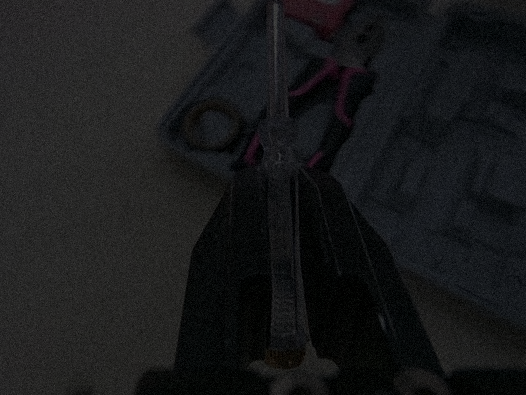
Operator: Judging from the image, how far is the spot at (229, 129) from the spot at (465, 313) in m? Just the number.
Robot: 0.182
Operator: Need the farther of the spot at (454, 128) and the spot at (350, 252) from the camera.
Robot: spot at (454, 128)
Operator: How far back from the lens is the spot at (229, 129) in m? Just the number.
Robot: 0.231
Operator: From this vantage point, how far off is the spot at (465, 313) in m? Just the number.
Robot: 0.164
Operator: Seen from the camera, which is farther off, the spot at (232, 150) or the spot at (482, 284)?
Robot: spot at (232, 150)
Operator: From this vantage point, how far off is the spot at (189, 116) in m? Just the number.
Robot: 0.232
